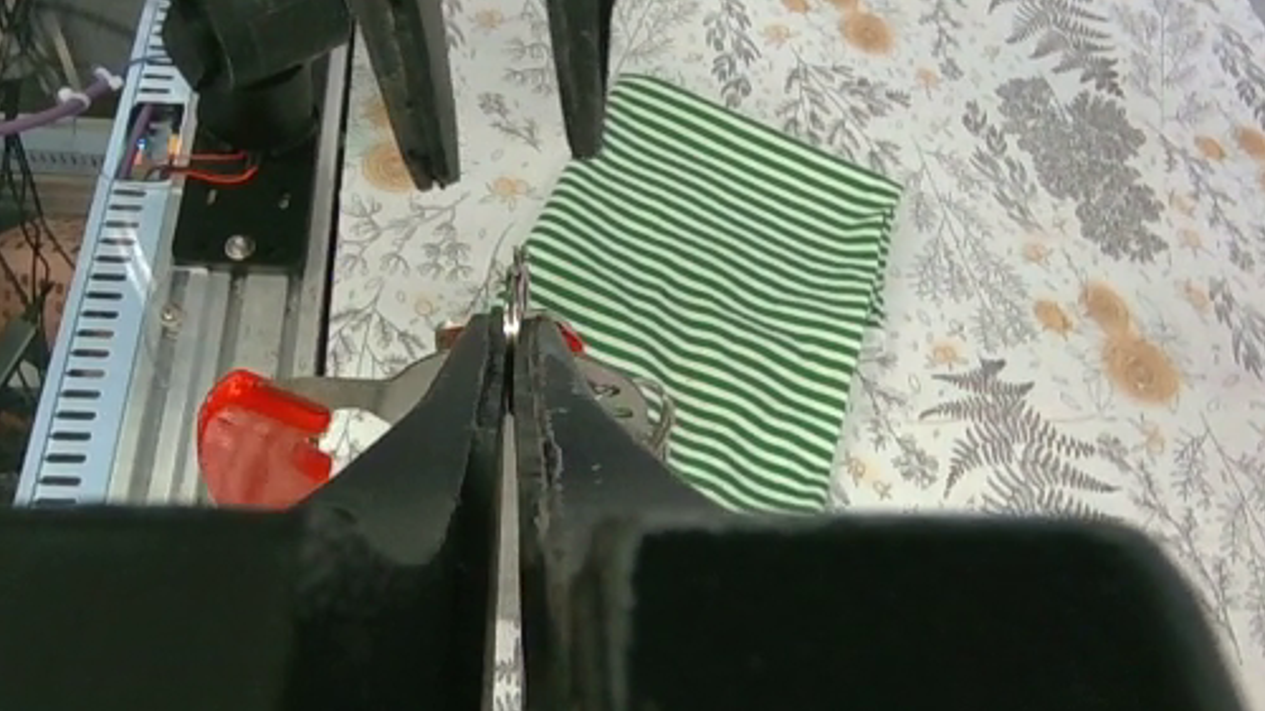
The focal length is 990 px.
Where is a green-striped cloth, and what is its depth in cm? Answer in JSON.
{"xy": [709, 251], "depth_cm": 56.6}
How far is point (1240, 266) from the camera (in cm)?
62.5
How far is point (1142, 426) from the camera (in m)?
0.55
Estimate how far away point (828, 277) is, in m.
0.56
